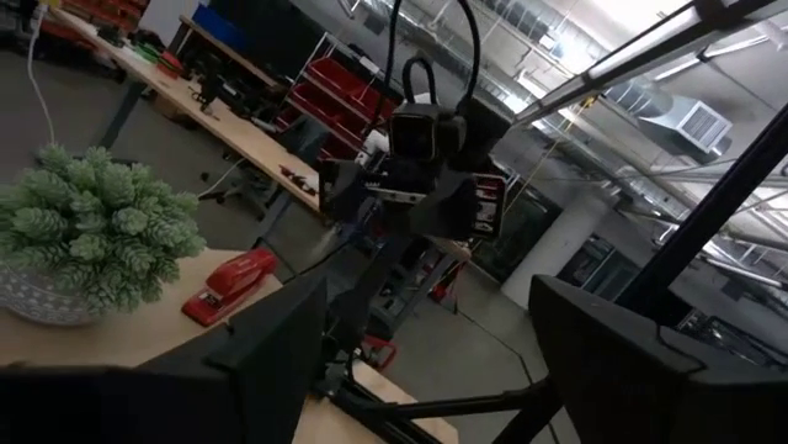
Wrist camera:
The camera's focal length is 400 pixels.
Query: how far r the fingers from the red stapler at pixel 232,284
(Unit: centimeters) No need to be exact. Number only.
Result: 42
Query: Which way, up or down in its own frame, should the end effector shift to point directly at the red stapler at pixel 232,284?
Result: down
